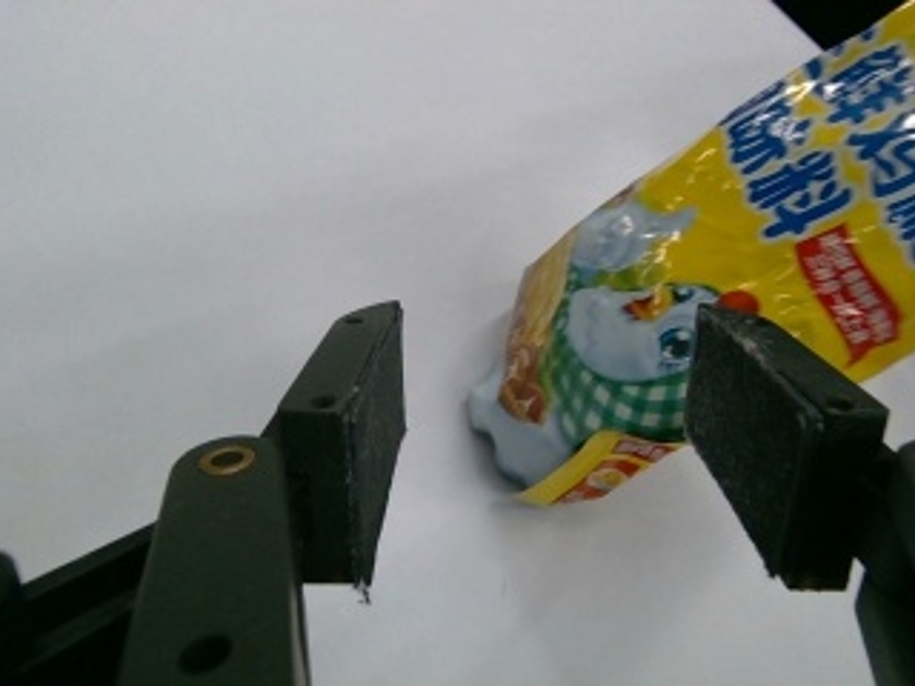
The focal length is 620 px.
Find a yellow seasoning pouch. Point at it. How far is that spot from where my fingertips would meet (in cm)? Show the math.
Where the fingertips would meet: pixel (541, 354), depth ~ 11.2 cm
Yellow seasoning pouch: pixel (876, 201), depth ~ 13.0 cm
Ahead = object depth - fingertip depth = 13.0 - 11.2 = 1.8 cm
Right of the fingertips ~ 7.3 cm
Down from the fingertips ~ -3.2 cm
Distance = sqrt(ahead**2 + right**2 + down**2) = sqrt(1.8**2 + 7.3**2 + (-3.2)**2) = 8.2 cm
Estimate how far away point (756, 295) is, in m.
0.139
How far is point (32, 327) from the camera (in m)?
0.177
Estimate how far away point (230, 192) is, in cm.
23.0
